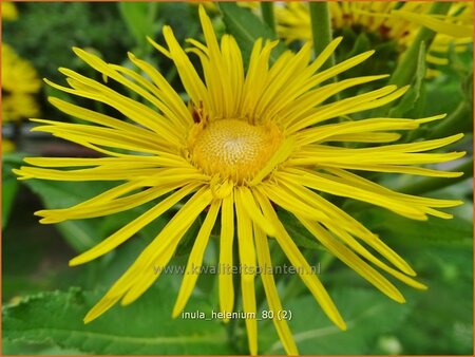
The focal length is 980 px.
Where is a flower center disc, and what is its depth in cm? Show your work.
Pixel: (233, 148)
Edges: (190, 150), (278, 145)
Size in pixels = √((278 - 190)² + (150 - 145)²) = 88 px
Actual size ≈ 2.1 cm
Distance from the camera = focal length × actual size / size in pixels = 980 × 2.1 / 88 = 23.4 cm
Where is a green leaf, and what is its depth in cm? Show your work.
Pixel: (417, 229)
Edges: (356, 218), (472, 236)
Size in pixels = √((472 - 356)² + (236 - 218)²) = 117 px
Actual size ≈ 3.2 cm
Distance from the camera = focal length × actual size / size in pixels = 980 × 3.2 / 117 = 26.8 cm
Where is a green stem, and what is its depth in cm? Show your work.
Pixel: (438, 181)
Edges: (398, 191), (472, 168)
Size in pixels = √((472 - 398)² + (191 - 168)²) = 77 px
Actual size ≈ 2.0 cm
Distance from the camera = focal length × actual size / size in pixels = 980 × 2.0 / 77 = 25.5 cm
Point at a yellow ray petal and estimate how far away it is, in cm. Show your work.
Pixel: (301, 264)
Edges: (257, 191), (342, 329)
Size in pixels = √((342 - 257)² + (329 - 191)²) = 162 px
Actual size ≈ 3.4 cm
Distance from the camera = focal length × actual size / size in pixels = 980 × 3.4 / 162 = 20.6 cm
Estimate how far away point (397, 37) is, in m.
0.268
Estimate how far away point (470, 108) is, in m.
0.244
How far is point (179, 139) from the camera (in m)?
0.234
